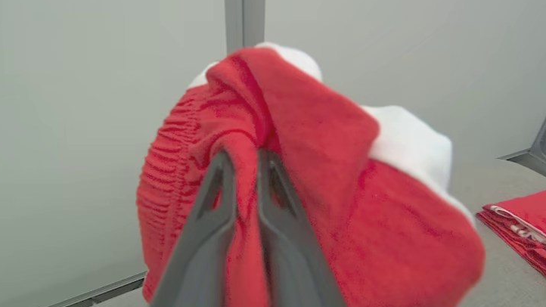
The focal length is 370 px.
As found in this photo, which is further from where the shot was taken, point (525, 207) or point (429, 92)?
point (429, 92)

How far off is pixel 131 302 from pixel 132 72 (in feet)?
1.058

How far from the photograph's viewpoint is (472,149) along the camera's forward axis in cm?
109.0

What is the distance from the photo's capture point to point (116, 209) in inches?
26.59

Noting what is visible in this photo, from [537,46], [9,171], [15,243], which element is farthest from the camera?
[537,46]

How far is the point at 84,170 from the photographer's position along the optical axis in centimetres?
60.1

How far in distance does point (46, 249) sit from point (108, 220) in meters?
0.120

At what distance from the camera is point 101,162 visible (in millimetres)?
609

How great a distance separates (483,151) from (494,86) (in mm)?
230

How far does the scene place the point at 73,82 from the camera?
51.7 centimetres

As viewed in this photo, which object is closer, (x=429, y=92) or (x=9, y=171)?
(x=9, y=171)

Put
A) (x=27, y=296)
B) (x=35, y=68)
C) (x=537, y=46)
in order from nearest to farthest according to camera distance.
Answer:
(x=35, y=68) < (x=27, y=296) < (x=537, y=46)

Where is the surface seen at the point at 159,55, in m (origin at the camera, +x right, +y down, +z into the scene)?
(-0.173, -0.150, 0.552)

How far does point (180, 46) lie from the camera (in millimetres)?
559

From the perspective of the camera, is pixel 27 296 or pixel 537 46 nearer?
pixel 27 296

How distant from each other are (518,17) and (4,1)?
1.004 meters

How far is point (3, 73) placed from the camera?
1.541 feet

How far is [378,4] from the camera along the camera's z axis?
681mm

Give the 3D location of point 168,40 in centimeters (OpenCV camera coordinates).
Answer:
(-15.8, -17.1, 54.5)

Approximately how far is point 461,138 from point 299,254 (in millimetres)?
1090

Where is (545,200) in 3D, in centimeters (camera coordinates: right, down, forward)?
(41.4, 7.1, 57.7)

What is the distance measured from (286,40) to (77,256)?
56.5cm

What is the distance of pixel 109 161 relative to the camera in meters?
0.614
